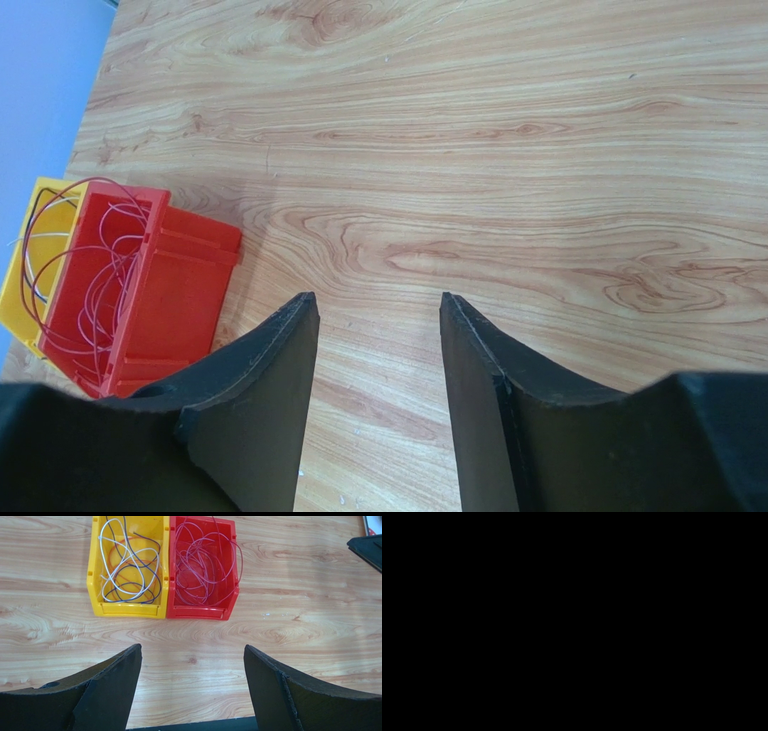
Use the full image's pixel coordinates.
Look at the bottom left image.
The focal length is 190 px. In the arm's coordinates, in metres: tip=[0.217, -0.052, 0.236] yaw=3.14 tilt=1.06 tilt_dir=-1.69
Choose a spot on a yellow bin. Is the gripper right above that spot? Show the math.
Yellow bin: at (128, 610)
Where the gripper would land: (168, 655)
Gap right in the picture: about -0.073 m
Gap up in the picture: about 0.073 m
Picture right, in the arm's axes = (cos(yaw), sin(yaw)) = (cos(3.14), sin(3.14)) = (-1.000, 0.002)
Picture up, in the arm's axes = (-sin(yaw), cos(yaw)) = (-0.002, -1.000)
Move = gap right * picture right + gap up * picture up = -0.073 * (-1.000, 0.002) + 0.073 * (-0.002, -1.000) = (0.073, -0.073) m
Goal = tip + move = (0.217, -0.052) + (0.073, -0.073) = (0.290, -0.125) m
Length of the move = sqrt(0.073^2 + (-0.073)^2) = 0.103 m
Lined up (within 0.02 m)? 0.103 >= 0.02, so no
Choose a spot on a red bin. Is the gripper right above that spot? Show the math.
Red bin: at (197, 612)
Where the gripper would land: (168, 655)
Gap right in the picture: about 0.048 m
Gap up in the picture: about 0.078 m
Picture right, in the arm's axes = (cos(yaw), sin(yaw)) = (cos(3.14), sin(3.14)) = (-1.000, 0.002)
Picture up, in the arm's axes = (-sin(yaw), cos(yaw)) = (-0.002, -1.000)
Move = gap right * picture right + gap up * picture up = 0.048 * (-1.000, 0.002) + 0.078 * (-0.002, -1.000) = (-0.048, -0.078) m
Goal = tip + move = (0.217, -0.052) + (-0.048, -0.078) = (0.169, -0.130) m
Length of the move = sqrt((-0.048)^2 + (-0.078)^2) = 0.092 m
Lined up (within 0.02 m)? 0.092 >= 0.02, so no
